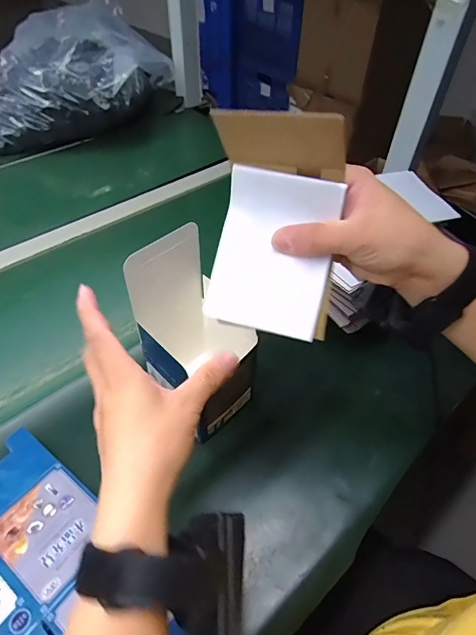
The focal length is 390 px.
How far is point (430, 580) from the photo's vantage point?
443 millimetres

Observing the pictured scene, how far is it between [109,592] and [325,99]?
1.804m

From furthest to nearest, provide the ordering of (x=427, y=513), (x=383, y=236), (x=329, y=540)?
(x=427, y=513) > (x=329, y=540) > (x=383, y=236)

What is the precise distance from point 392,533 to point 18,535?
928mm

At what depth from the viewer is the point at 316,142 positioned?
220 mm

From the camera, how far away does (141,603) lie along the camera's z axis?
0.185 metres

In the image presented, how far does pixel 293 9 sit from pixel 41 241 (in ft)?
5.468

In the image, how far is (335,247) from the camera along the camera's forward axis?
9.77 inches

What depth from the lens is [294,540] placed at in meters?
0.340

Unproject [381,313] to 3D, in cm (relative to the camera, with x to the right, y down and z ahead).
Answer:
(11.5, -0.3, 31.6)

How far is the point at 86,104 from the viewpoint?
73.4 centimetres

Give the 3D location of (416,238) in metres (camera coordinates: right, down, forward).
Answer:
(0.111, -0.049, 0.246)

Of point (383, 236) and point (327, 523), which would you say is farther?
point (327, 523)

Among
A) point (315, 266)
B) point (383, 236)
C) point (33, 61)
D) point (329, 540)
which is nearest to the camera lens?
point (383, 236)

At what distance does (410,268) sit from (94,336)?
0.686ft

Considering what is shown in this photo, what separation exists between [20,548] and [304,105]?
6.453 ft

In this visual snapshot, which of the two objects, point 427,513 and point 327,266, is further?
point 427,513

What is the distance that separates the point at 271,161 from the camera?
247 mm

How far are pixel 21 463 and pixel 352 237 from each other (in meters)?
0.352

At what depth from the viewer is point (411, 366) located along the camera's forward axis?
0.443 metres

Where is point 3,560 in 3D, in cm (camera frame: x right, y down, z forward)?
(-18.8, 19.4, 31.6)

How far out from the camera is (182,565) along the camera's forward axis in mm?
200

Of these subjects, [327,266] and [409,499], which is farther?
[409,499]
